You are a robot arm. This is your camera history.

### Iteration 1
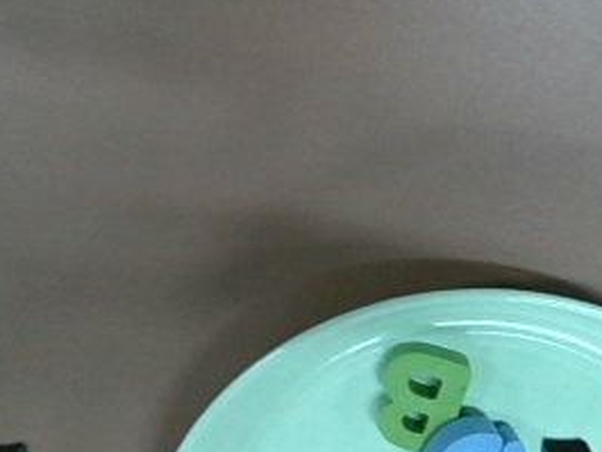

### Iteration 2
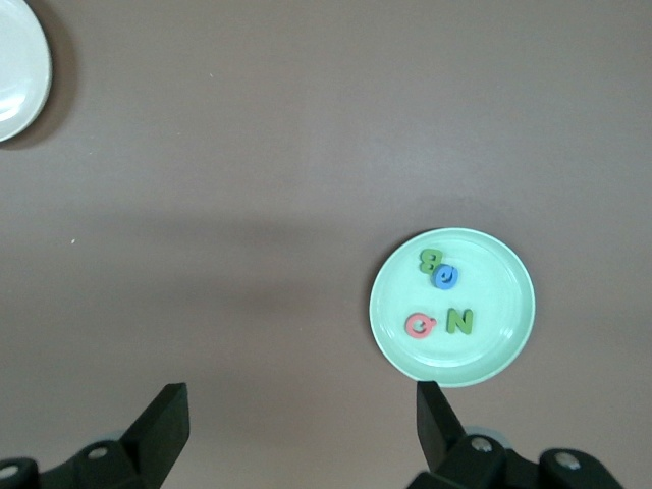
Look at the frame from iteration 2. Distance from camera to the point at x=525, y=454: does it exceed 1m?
no

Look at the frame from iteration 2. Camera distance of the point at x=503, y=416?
I'd say 0.514m.

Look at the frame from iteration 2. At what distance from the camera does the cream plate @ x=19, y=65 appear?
It's 0.475m away.

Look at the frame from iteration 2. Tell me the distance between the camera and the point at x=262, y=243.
The point at x=262, y=243 sits about 0.501m away.

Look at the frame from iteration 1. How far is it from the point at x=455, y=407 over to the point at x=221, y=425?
About 0.068m.

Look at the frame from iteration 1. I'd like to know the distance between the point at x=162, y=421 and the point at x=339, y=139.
About 0.107m, straight-line.

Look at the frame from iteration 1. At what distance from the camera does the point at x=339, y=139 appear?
Maybe 0.256m.

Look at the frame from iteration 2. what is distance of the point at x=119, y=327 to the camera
About 0.525m from the camera.

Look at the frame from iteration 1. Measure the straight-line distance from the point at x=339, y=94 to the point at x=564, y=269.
That's roughly 0.084m.

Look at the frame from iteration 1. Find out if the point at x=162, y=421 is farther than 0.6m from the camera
no

